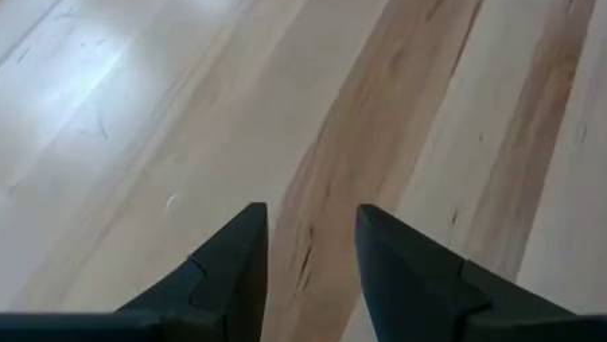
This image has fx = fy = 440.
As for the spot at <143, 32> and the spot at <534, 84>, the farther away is the spot at <143, 32>.
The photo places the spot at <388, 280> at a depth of 0.085 metres.
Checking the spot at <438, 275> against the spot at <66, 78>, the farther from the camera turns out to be the spot at <66, 78>.
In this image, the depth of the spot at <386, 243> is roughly 0.085 metres.
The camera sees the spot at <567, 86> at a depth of 0.175 metres.
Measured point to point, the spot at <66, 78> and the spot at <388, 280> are 0.236 metres apart.
